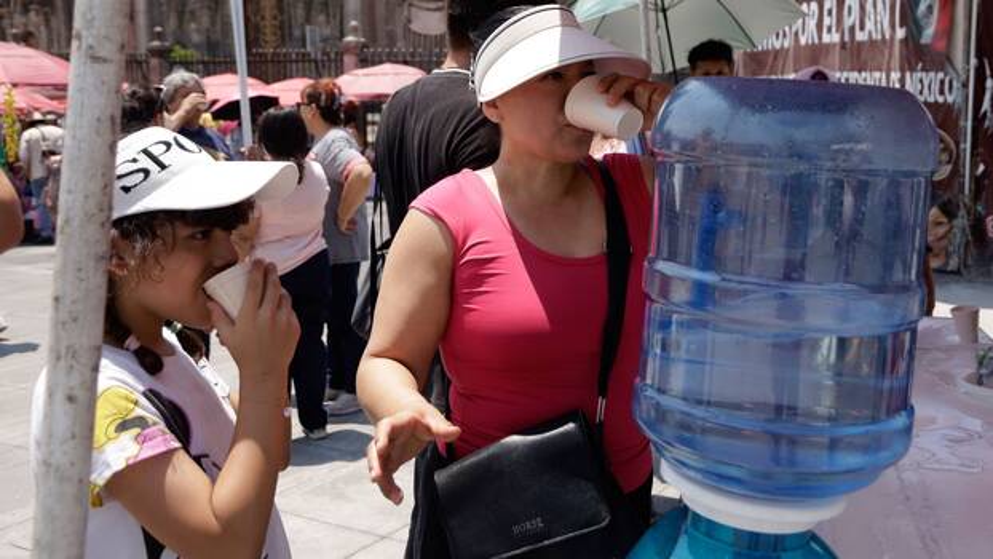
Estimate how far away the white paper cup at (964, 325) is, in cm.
372.9
